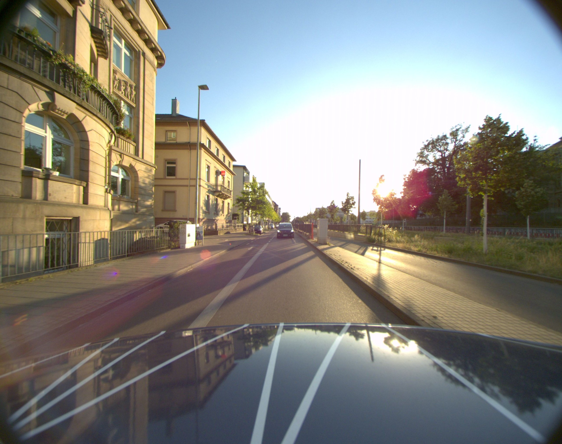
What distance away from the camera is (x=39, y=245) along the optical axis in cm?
572

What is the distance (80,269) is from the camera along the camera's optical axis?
6.85m

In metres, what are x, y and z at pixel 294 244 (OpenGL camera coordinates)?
(0.89, -1.54, -14.70)

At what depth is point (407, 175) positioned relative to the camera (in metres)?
53.6

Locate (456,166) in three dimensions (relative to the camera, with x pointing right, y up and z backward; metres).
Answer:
(8.74, 2.90, -9.88)

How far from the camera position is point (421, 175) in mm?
49142

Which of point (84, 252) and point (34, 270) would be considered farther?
point (84, 252)

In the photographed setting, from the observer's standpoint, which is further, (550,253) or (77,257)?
(550,253)

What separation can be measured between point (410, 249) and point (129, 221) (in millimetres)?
17052

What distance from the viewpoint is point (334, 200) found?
128 feet

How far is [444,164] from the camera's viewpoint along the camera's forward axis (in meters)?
44.5

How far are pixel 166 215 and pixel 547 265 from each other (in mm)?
26813

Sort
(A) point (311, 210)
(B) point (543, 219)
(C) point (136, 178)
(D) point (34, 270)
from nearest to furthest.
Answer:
(D) point (34, 270)
(C) point (136, 178)
(B) point (543, 219)
(A) point (311, 210)

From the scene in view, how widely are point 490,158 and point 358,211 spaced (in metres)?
17.1

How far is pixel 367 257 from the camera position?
33.1 ft

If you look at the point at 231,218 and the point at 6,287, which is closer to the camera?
the point at 6,287

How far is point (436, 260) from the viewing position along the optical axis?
8909 millimetres

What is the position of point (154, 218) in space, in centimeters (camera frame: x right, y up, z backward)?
(-931, 40, -1435)

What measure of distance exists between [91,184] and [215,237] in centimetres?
1299

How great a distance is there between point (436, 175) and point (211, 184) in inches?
2050

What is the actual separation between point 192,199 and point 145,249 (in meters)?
11.2

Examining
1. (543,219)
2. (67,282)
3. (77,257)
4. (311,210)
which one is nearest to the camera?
(67,282)

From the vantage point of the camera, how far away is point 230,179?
32.7 meters
